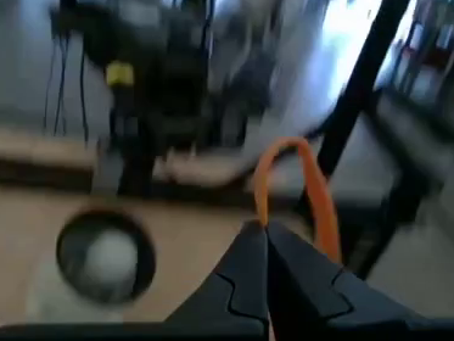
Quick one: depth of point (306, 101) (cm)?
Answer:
359.5 centimeters
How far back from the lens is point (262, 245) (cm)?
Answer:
8.9 centimeters
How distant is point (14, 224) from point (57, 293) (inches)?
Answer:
12.8 inches
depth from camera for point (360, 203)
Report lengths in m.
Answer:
1.028 meters
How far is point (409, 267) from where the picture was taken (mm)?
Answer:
2476 millimeters
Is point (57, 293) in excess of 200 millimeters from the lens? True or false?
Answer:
true
